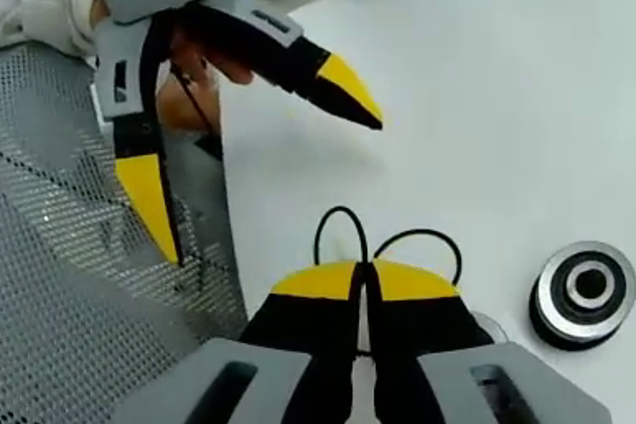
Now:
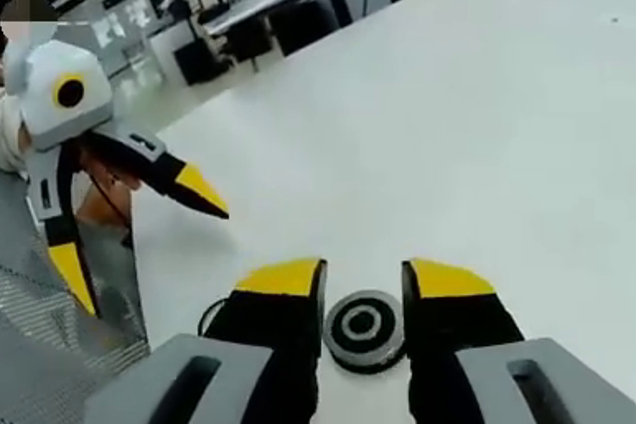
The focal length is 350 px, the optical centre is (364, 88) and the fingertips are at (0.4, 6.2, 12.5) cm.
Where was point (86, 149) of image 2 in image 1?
[182, 30]
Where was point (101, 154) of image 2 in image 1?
[203, 36]
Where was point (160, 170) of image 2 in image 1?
[295, 59]
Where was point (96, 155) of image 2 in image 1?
[195, 39]
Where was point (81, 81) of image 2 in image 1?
out of view
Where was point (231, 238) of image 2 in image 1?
[366, 153]
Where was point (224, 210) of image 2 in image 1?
[377, 116]
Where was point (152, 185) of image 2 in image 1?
[273, 80]
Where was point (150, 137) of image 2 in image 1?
[281, 17]
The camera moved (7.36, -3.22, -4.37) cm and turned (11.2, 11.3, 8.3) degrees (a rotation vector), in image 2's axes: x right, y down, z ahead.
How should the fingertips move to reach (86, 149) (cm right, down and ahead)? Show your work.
In image 1: (182, 30)
Lens distortion: too large to triangulate
Depth ≈ 21.6 cm
Right of the camera ≈ -22.7 cm
Down from the camera ≈ 4.9 cm
From the fingertips = (right, down, depth) - fingertips = (-22.7, 4.9, 21.6) - (0.4, 6.2, 12.5) = (-23.1, -1.3, 9.1) cm
Is that point where the fingertips would close? no
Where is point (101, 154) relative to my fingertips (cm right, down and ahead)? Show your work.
In image 1: (203, 36)
Lens distortion: too large to triangulate
Depth ≈ 22.1 cm
Right of the camera ≈ -21.3 cm
Down from the camera ≈ 5.3 cm
From the fingertips = (right, down, depth) - fingertips = (-21.3, 5.3, 22.1) - (0.4, 6.2, 12.5) = (-21.7, -0.9, 9.6) cm
Is that point where the fingertips would close? no
